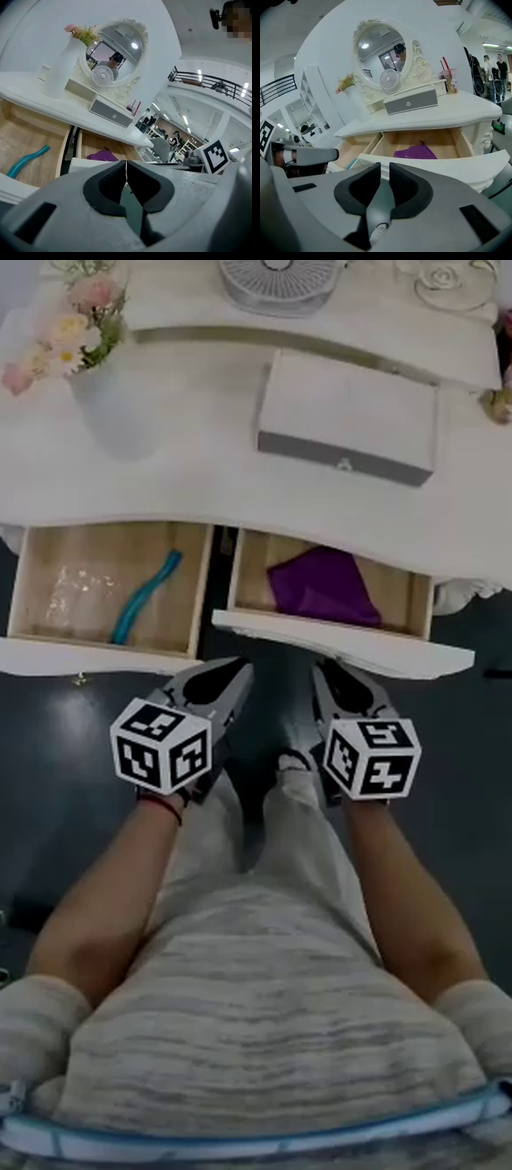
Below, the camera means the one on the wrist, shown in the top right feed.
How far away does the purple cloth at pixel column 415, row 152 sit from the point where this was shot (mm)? 281 mm.
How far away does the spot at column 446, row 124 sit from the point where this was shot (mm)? 176 mm.
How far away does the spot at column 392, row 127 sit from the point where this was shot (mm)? 283 mm.
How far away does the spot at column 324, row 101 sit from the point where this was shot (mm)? 972 mm.
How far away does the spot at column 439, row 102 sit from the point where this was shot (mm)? 290 mm.
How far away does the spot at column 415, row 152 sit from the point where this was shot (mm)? 282 mm.
